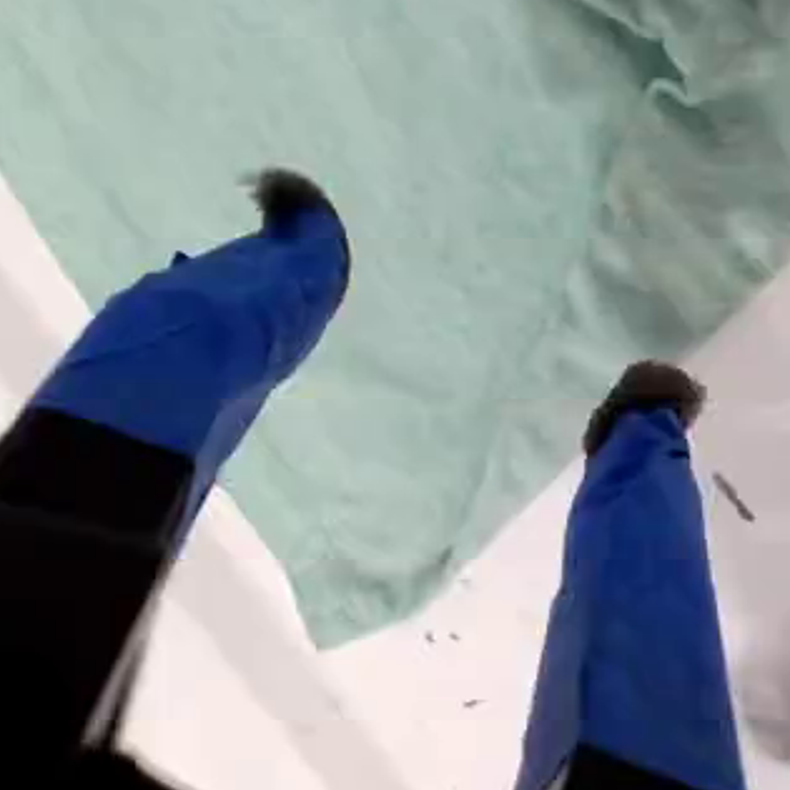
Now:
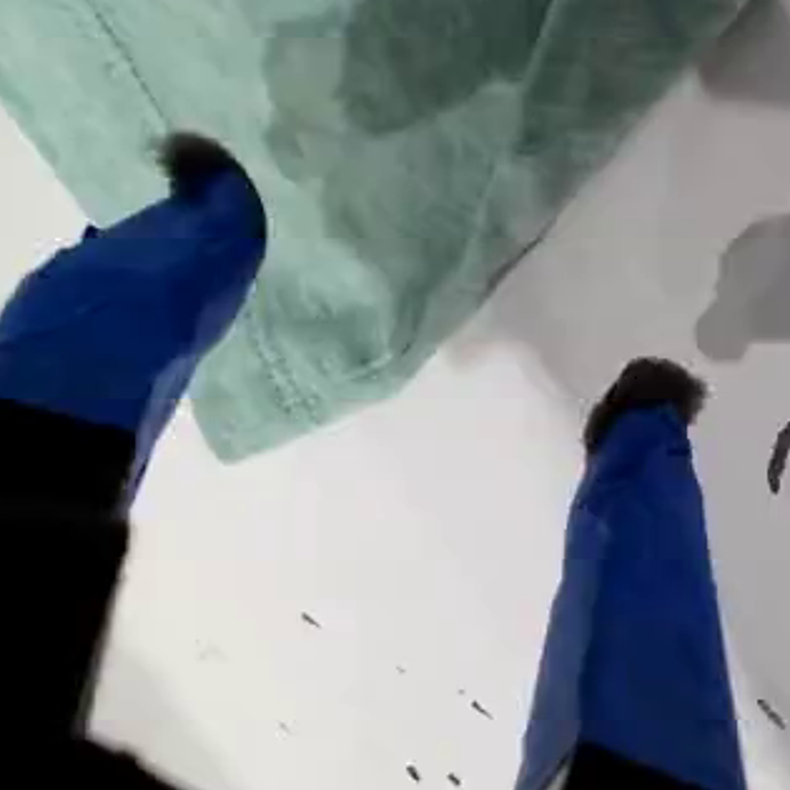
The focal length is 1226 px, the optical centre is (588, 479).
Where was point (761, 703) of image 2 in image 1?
hidden
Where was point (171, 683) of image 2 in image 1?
[255, 584]
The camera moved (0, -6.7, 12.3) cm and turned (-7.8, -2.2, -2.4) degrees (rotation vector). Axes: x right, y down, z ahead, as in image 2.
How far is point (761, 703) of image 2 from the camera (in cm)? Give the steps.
In image 1: hidden, so can't triangulate
Depth by eye ≈ 19.5 cm
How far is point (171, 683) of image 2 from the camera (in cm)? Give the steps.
In image 1: (255, 584)
Lens distortion: small
With the camera's turn undone = (255, 584) rotated by (7.8, 2.2, 2.4) degrees = (305, 404)
Parallax in y = 404 − 683 = -279 px
Pixels from centre = 404 − 479 = -75 px
Depth = (focal length × move down − pixels from centre × move ahead) ÷ parallax = (1226 × (-6.7) − (-75) × 12.3) ÷ (-279) = (-8214.2 − (-922.5)) ÷ (-279) = -7291.7 ÷ (-279) = 26.1 cm
